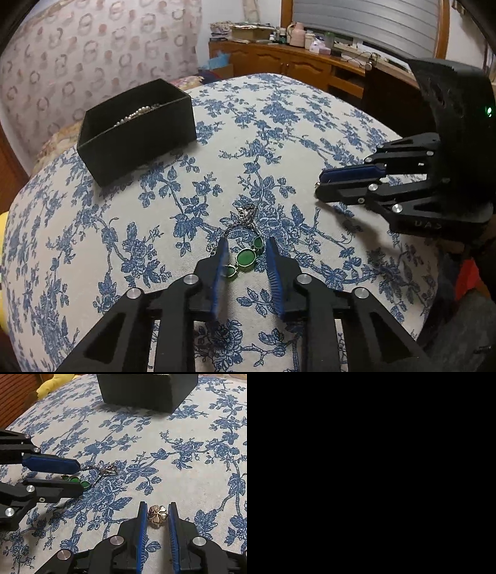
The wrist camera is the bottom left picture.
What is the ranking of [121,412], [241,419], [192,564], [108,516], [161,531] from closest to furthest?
[192,564] < [161,531] < [108,516] < [241,419] < [121,412]

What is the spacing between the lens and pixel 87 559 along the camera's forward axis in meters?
0.08

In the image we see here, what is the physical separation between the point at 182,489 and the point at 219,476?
3.7cm

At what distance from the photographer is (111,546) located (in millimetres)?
78

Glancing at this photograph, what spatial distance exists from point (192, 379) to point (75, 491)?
0.799 feet

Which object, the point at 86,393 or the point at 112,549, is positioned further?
the point at 86,393

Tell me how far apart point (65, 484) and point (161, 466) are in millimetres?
90

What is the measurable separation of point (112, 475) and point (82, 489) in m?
0.03

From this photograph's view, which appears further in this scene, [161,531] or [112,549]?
[161,531]

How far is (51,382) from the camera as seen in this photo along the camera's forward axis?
0.62 meters

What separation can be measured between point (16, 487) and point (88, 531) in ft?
0.22

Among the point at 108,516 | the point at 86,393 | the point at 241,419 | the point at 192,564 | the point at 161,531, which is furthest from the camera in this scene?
the point at 86,393

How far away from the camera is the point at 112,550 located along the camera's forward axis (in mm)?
75

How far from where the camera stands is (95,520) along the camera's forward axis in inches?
5.63

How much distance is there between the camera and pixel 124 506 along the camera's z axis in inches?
5.69

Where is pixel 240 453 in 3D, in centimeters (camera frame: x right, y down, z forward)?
(11.9, -2.1, 14.6)

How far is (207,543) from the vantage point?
72 mm

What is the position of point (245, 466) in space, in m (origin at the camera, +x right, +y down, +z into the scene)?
(0.115, -0.006, 0.134)

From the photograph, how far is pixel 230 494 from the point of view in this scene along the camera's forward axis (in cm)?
12.3

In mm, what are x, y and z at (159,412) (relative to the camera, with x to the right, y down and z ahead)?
(48, -86, 224)

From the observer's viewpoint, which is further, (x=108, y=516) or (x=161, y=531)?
(x=108, y=516)

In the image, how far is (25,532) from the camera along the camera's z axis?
0.497 feet

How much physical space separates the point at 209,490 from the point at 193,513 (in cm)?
2.5
